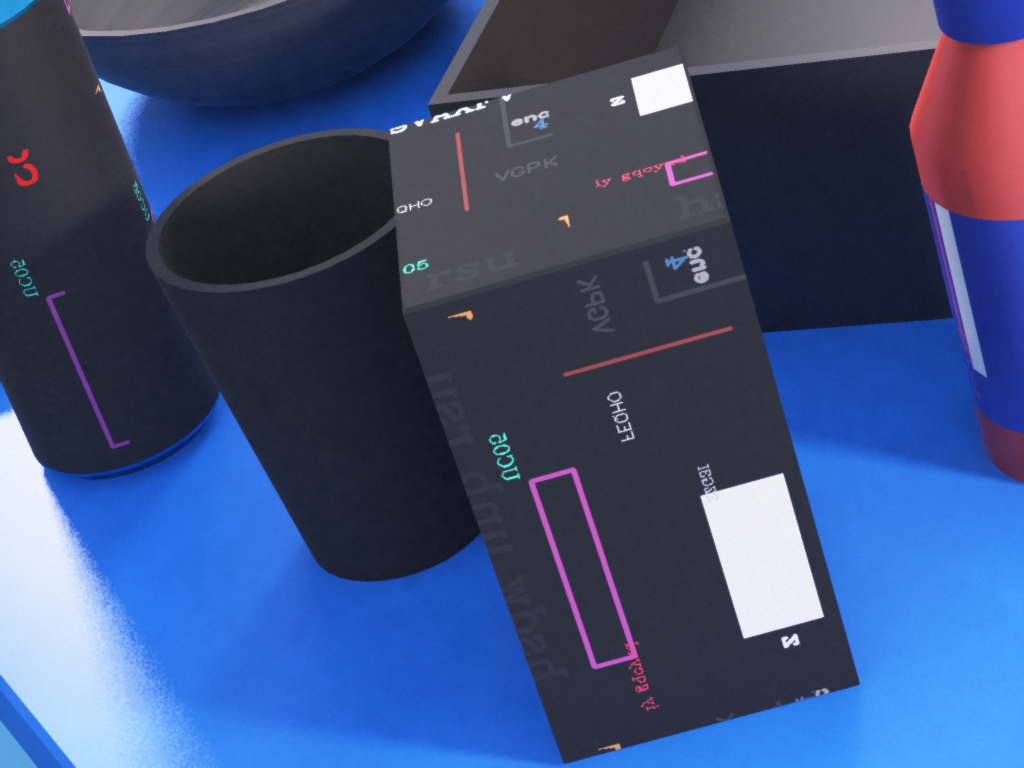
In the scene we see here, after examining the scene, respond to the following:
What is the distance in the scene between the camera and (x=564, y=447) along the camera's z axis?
1.897 ft

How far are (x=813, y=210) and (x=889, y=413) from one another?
0.054 metres

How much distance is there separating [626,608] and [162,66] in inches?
13.22

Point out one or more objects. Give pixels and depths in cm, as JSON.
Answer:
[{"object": "box", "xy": [614, 406], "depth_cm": 57.4}]

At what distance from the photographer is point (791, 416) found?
0.704 meters

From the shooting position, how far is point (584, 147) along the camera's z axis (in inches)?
23.32

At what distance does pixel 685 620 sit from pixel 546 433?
0.181 feet

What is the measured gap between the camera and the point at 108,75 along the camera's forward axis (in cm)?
89.7

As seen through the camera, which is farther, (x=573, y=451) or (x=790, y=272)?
(x=790, y=272)

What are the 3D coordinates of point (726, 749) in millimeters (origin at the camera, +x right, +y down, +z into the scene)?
(45, 76, 611)

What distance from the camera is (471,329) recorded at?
56.2 cm

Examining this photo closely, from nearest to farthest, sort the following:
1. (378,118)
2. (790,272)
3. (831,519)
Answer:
(831,519), (790,272), (378,118)

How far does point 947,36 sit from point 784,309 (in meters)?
0.135

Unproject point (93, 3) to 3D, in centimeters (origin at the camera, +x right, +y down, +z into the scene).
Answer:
(-13.7, -12.5, 96.5)

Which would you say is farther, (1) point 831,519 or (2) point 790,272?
(2) point 790,272

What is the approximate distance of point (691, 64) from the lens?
86.0cm

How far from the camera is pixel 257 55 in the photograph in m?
0.871

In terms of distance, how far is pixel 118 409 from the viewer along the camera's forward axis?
751mm
